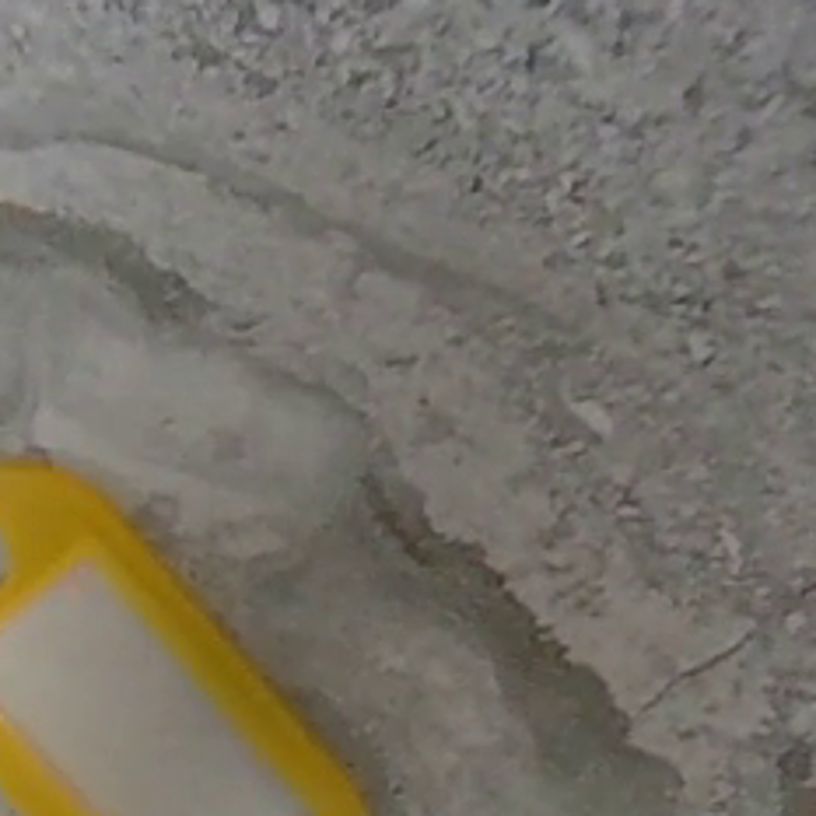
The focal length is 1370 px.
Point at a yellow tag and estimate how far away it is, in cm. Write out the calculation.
Location: (33, 625)
Opposite edges: (22, 809), (221, 632)
Apparent span = √((221 - 22)² + (809 - 632)²) = 266 px
Real span ≈ 2.2 cm
Distance from the camera = focal length · real span / apparent span = 1370 · 2.2 / 266 = 11.3 cm
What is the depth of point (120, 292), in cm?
10.1
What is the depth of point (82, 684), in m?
0.107
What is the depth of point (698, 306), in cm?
10.2
